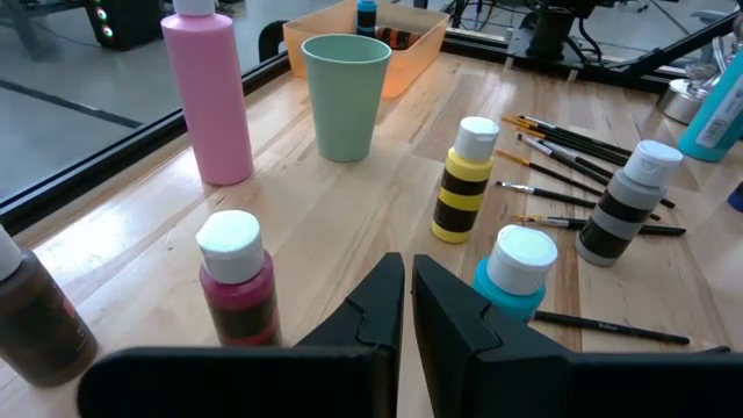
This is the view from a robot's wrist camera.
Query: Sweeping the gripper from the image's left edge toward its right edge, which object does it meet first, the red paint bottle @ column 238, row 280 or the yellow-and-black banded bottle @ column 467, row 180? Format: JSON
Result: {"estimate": "the red paint bottle"}
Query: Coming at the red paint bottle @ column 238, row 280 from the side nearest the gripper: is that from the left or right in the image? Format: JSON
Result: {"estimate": "right"}
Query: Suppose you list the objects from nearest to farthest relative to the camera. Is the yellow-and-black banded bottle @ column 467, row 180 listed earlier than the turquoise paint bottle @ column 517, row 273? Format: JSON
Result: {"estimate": "no"}
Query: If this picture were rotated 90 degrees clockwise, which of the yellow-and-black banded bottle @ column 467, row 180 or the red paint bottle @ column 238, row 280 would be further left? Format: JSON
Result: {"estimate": "the red paint bottle"}
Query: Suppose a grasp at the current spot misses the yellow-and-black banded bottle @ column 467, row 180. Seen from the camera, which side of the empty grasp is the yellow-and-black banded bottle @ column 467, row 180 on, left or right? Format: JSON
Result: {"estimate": "right"}
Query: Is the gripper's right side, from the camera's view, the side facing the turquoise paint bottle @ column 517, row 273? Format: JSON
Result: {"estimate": "yes"}
